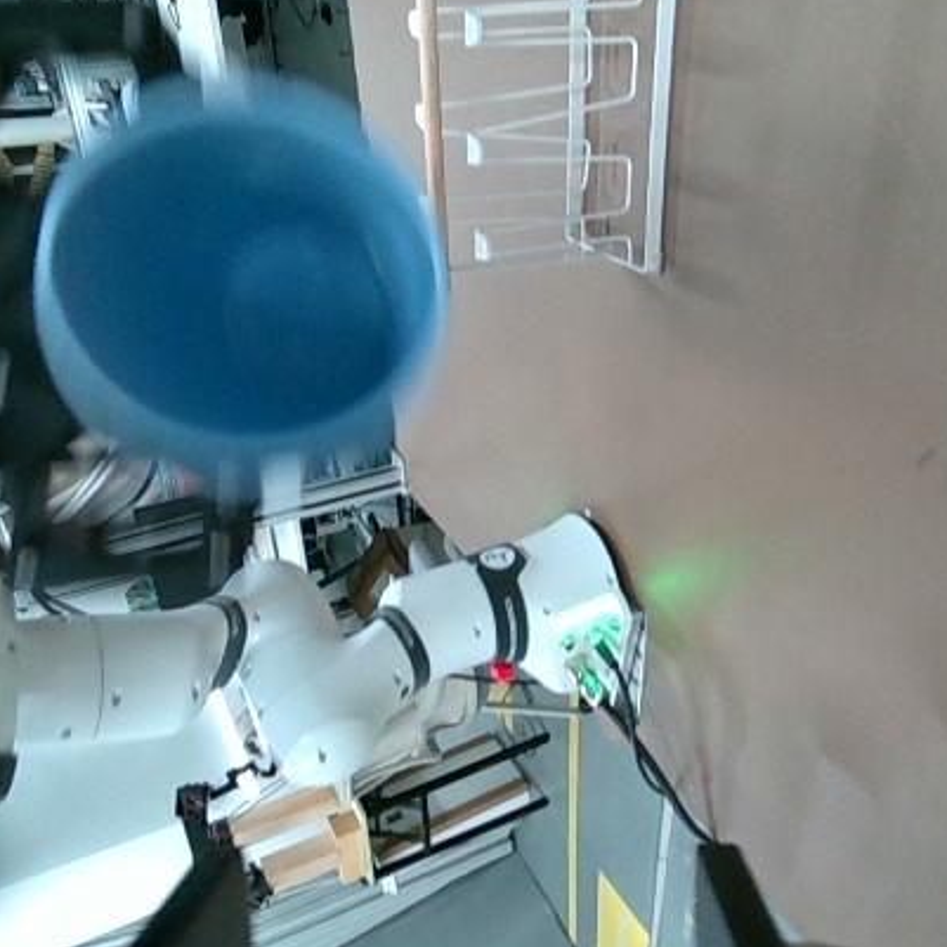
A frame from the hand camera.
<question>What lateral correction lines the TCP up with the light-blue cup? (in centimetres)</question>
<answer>Looks like 6.8cm left.</answer>
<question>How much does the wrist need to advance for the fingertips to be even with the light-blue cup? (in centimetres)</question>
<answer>Approx. 10.6cm.</answer>
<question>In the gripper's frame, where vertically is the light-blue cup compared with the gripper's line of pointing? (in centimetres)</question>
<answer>Go 11.7cm up.</answer>
